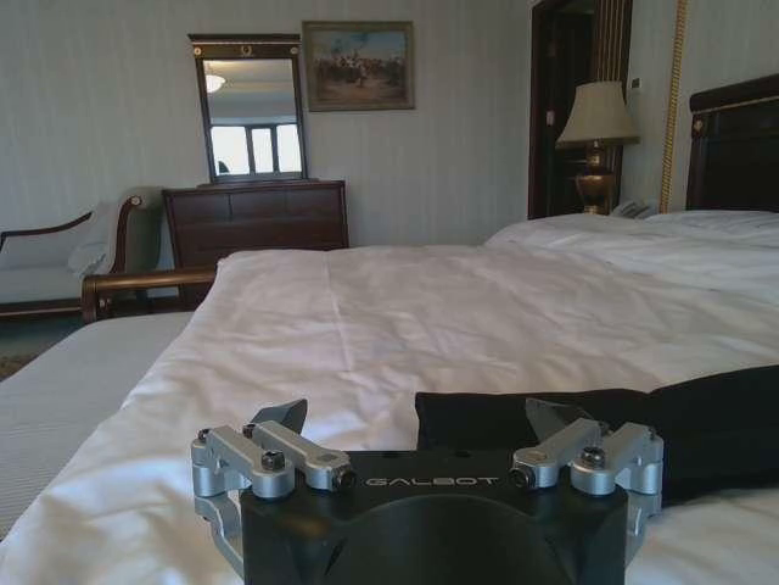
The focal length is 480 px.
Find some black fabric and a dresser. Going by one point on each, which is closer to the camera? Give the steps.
Black fabric: at (734, 407), depth: about 48.2 cm
Dresser: at (214, 219), depth: about 309.4 cm
Compare the depths: 48.2 < 309.4
Answer: black fabric
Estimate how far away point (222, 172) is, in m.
3.451
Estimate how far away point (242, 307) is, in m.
1.018
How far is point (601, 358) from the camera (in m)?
0.684
